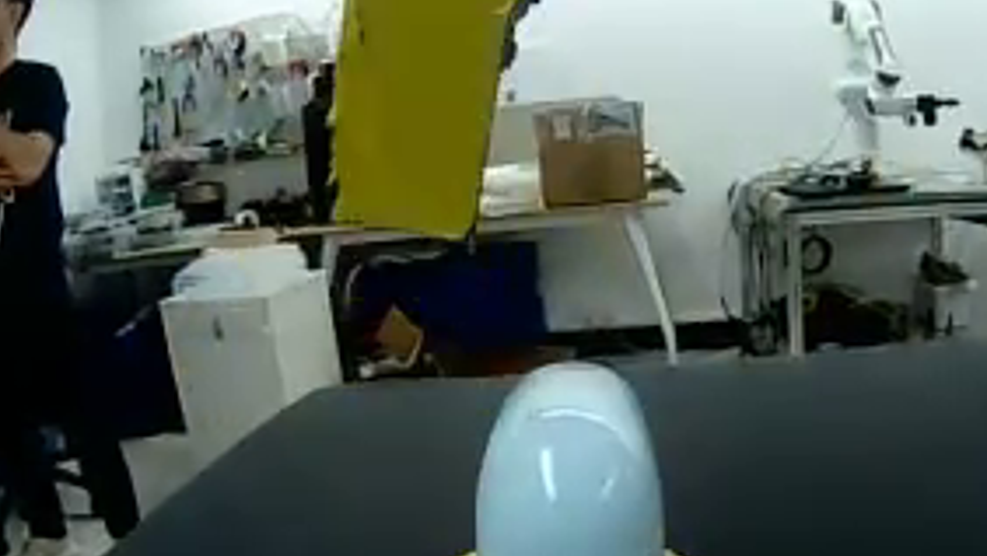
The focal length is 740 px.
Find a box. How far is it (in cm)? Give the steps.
Pixel: (589, 138)
Endpoints: (540, 156), (641, 147)
Apparent span = sqrt((641 - 540)^2 + (156 - 147)^2) = 101 px
True span ≈ 33.3 cm
Distance from the camera = focal length * true span / apparent span = 740 * 33.3 / 101 = 244.0 cm
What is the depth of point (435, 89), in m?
0.095
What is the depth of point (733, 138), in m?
2.924
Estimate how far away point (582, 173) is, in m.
2.417
